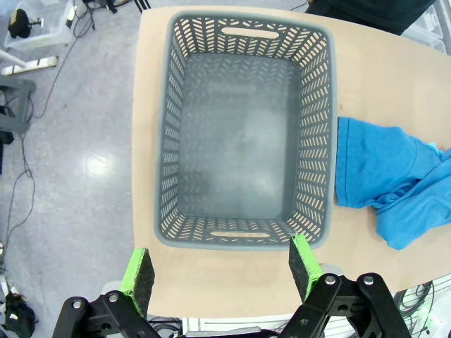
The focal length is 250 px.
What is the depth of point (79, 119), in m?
1.256
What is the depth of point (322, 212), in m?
0.316
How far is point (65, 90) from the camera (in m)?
1.244
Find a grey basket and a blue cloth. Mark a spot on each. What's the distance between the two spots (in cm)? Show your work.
Grey basket: pixel (248, 144), depth: about 42.1 cm
Blue cloth: pixel (397, 174), depth: about 39.1 cm
Gap in the image plane: about 28.0 cm
Depth gap = 42.1 - 39.1 = 3.0 cm
Straight-line distance = sqrt(gap in the image plane^2 + depth gap^2) = sqrt(28.0^2 + 3.0^2) = 28.2 cm
